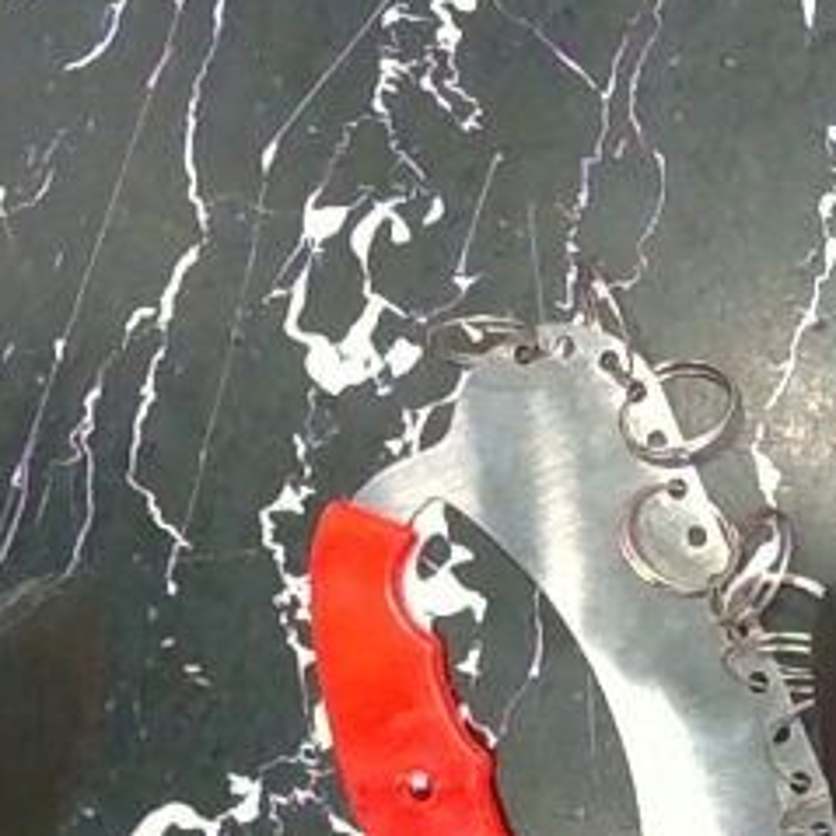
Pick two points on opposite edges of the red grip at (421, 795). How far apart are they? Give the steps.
Physical span ≈ 2.9 cm
Edge pixels: (358, 820), (492, 768)
Span in pixels = √((492 − 358)² + (820 − 768)²) = 144 px
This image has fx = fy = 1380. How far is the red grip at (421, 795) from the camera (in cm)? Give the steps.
Depth = focal length × physical span ÷ span in pixels = 1380 × 2.9 ÷ 144 = 27.8 cm
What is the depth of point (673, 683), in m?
0.266
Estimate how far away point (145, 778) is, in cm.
29.0
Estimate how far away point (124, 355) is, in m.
0.298
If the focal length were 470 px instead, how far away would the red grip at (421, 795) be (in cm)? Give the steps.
Depth = focal length × physical span ÷ span in pixels = 470 × 2.9 ÷ 144 = 9.5 cm
